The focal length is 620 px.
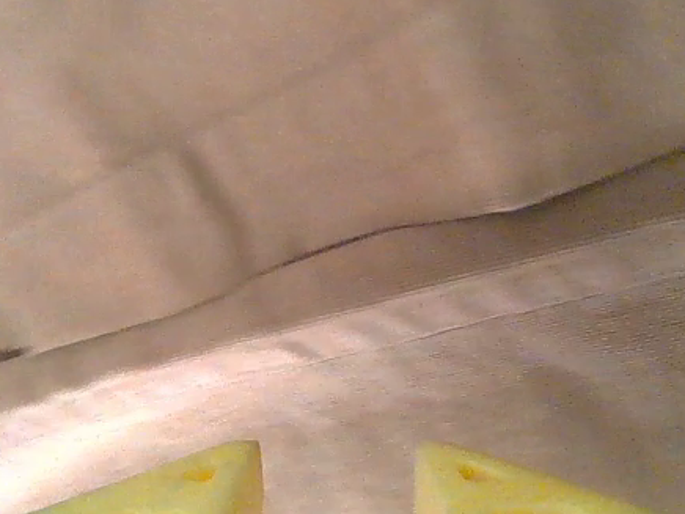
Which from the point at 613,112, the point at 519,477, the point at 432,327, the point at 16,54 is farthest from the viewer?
the point at 16,54

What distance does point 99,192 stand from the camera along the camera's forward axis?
17.3cm

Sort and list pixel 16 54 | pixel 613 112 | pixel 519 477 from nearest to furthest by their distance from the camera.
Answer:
pixel 519 477 < pixel 613 112 < pixel 16 54

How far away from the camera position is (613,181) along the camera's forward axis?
11.5cm

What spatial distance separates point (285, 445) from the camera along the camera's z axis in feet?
0.572

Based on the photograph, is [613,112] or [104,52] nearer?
[613,112]

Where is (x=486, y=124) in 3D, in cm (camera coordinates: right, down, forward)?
(2.8, -2.6, 12.1)

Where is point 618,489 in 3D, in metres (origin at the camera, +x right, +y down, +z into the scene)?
(0.060, 0.050, 0.135)

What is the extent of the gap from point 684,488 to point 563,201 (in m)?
0.065

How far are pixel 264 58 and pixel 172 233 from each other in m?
0.056

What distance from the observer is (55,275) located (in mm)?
194

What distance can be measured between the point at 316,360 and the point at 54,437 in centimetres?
12.1

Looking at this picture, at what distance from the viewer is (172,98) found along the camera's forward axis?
0.151 m

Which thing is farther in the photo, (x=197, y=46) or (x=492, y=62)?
(x=197, y=46)

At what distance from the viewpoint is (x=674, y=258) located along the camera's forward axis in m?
0.115

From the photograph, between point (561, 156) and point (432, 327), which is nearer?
point (561, 156)

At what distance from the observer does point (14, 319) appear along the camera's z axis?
0.691 ft

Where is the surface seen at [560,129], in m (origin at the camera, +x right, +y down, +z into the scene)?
(0.041, -0.024, 0.116)

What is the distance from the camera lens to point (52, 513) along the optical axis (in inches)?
2.73

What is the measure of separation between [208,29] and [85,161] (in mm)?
57

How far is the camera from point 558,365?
13.2 cm

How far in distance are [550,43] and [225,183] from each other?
82 mm

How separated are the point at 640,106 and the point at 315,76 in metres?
0.065
